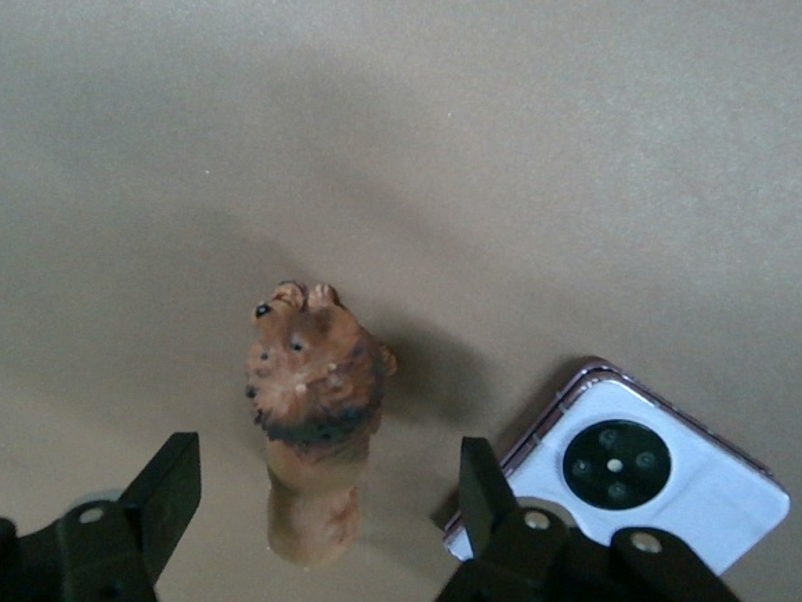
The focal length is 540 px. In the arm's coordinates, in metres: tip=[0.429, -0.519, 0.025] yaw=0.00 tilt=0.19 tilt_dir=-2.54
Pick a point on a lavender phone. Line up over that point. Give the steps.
Lavender phone: at (636, 485)
Spot straight below the gripper: (330, 478)
Offset right in the picture ≈ 0.093 m
Offset up in the picture ≈ -0.003 m
Picture right, in the arm's axes = (cos(yaw), sin(yaw)) = (cos(0.00), sin(0.00)) = (1.000, 0.000)
Picture up, in the arm's axes = (-sin(yaw), cos(yaw)) = (0.000, 1.000)
Move = offset right × picture right + offset up × picture up = 0.093 × (1.000, 0.000) + (-0.003) × (0.000, 1.000) = (0.093, -0.003) m
New position = tip + move = (0.429, -0.519) + (0.093, -0.003) = (0.522, -0.522) m
Distance to move = √(0.093² + (-0.003)²) = 0.093 m
Lined up to begin with (within 0.02 m)? 0.093 ≥ 0.02, so no
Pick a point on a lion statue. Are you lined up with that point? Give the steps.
Lion statue: at (315, 410)
Spot straight below the gripper: (330, 478)
Offset right in the picture ≈ 0.008 m, after correcting for the viewing angle (in raw pixels, the point is left of the landing spot)
Offset up in the picture ≈ 0.043 m
Picture right, in the arm's axes = (cos(yaw), sin(yaw)) = (cos(0.00), sin(0.00)) = (1.000, 0.000)
Picture up, in the arm's axes = (-sin(yaw), cos(yaw)) = (0.000, 1.000)
Move = offset right × picture right + offset up × picture up = 0.008 × (1.000, 0.000) + 0.043 × (0.000, 1.000) = (0.008, 0.043) m
New position = tip + move = (0.429, -0.519) + (0.008, 0.043) = (0.437, -0.476) m
Distance to move = √(0.008² + 0.043²) = 0.044 m
Lined up (within 0.02 m)? 0.044 ≥ 0.02, so no
